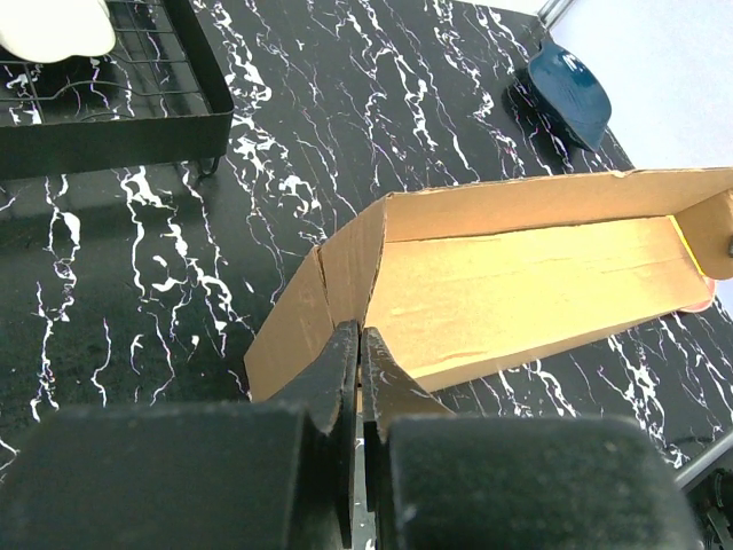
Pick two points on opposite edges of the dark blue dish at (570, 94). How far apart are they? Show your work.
True size ≈ 14.9 cm
Edge pixels: (533, 58), (605, 128)
Apparent size = √((605 - 533)² + (128 - 58)²) = 100 px
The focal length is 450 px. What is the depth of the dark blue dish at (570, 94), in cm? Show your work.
Distance = focal length · true size / apparent size = 450 · 14.9 / 100 = 67.0 cm
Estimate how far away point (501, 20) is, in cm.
73.0
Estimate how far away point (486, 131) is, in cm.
57.8
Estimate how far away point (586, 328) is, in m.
0.22
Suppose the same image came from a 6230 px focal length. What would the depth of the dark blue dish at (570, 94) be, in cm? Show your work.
Distance = focal length · true size / apparent size = 6230 · 14.9 / 100 = 928.3 cm
